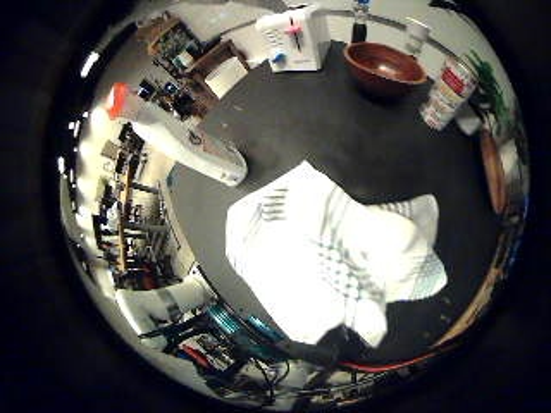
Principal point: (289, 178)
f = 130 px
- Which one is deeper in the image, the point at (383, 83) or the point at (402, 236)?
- the point at (383, 83)
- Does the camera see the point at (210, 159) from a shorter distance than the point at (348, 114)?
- yes
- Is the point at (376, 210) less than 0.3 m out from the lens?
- yes
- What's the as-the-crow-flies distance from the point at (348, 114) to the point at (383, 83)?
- 0.098 m
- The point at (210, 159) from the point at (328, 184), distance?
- 0.176 m
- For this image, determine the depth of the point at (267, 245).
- 0.181 m
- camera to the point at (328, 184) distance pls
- 0.180 m
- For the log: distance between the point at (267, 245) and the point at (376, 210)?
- 0.161 m
